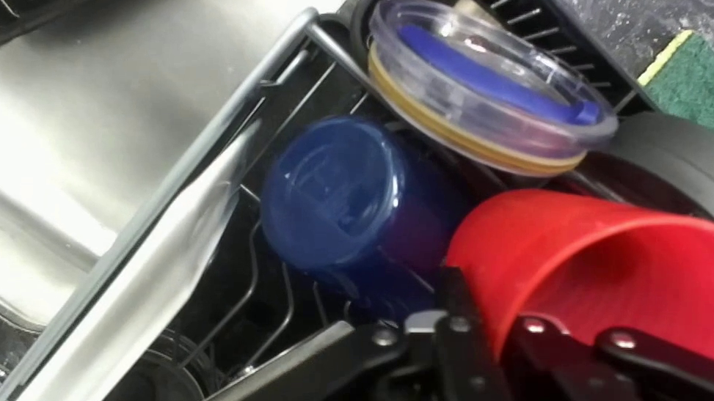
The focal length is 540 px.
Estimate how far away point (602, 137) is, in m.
0.158
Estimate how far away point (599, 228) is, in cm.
12.8
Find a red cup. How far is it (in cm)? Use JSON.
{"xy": [587, 262], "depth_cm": 19.6}
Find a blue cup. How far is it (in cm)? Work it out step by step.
Location: (365, 209)
Edges: (324, 284), (406, 147)
Apparent size = sqrt((406 - 324)^2 + (284 - 147)^2) = 160 px
Actual size ≈ 5.6 cm
Depth = focal length * actual size / apparent size = 540 * 5.6 / 160 = 18.9 cm
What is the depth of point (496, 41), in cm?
19.3
